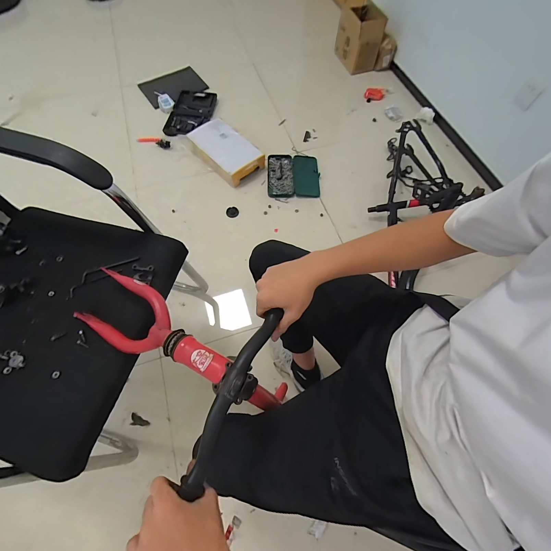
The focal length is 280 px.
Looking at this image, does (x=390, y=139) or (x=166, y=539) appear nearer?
(x=166, y=539)

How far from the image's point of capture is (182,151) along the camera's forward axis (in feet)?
4.334

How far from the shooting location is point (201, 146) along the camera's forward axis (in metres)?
1.305

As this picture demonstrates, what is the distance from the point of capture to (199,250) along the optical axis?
1.205 m

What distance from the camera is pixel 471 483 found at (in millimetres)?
318

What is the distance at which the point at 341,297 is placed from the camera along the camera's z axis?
0.551 m

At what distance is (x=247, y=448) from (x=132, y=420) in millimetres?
563

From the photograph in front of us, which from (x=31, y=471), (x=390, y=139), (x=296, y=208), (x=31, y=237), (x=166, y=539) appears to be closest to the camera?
(x=166, y=539)

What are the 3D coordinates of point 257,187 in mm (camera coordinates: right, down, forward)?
(-80, -399, 1253)

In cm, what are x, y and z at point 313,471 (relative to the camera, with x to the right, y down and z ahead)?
(6.8, 34.9, 49.1)

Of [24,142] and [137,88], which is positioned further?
[137,88]

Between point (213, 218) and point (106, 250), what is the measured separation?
636 mm

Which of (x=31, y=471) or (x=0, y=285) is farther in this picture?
(x=0, y=285)

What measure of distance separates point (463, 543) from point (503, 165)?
60.65 inches

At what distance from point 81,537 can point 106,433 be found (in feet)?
0.793

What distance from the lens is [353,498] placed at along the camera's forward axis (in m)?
0.397

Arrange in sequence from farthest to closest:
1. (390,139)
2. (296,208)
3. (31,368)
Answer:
1. (390,139)
2. (296,208)
3. (31,368)

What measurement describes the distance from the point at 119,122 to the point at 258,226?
905 mm

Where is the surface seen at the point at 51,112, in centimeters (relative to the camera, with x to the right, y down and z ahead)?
(-115.5, -84.0, 142.1)

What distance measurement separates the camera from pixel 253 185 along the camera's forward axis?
4.127 ft

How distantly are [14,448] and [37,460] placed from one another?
0.153ft

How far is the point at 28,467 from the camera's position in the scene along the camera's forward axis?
45.3 cm

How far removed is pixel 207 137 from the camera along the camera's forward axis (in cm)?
129.3
